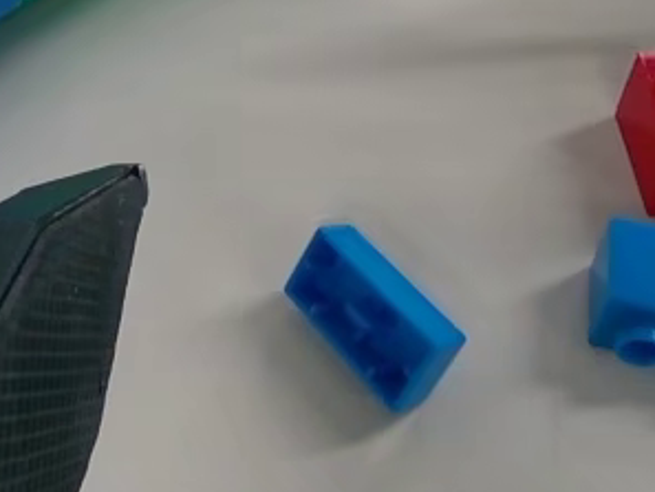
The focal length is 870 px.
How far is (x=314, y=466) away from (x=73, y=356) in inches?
2.76

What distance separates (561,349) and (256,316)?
0.055 metres

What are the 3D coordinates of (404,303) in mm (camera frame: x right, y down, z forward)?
(13, 9, 150)

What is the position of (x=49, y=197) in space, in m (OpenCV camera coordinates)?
(-0.026, -0.005, 0.084)

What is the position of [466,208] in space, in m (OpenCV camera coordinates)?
(0.028, -0.008, 0.175)

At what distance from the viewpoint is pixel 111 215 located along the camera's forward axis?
0.092 metres

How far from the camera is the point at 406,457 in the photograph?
0.477 feet

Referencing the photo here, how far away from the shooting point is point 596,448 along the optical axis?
147mm

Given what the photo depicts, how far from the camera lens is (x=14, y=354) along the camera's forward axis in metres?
0.070

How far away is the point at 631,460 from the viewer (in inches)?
5.73

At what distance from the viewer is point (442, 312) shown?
149mm

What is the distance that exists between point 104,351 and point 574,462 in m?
0.087

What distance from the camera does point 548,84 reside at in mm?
196

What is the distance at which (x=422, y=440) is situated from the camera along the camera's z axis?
147 mm

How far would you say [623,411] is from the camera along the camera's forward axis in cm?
15.1
